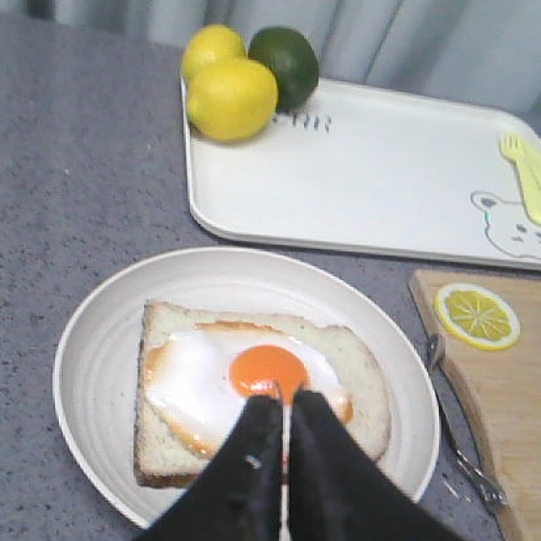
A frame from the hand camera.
tcp to the egg along the approach axis, how far 19.6 centimeters
I need to center on the egg. Shift left or right? Left
Robot self-check: advance 20 centimeters in gripper direction; still short of the bread? No
Which direction, left or right, aligns the end effector with the bread? Left
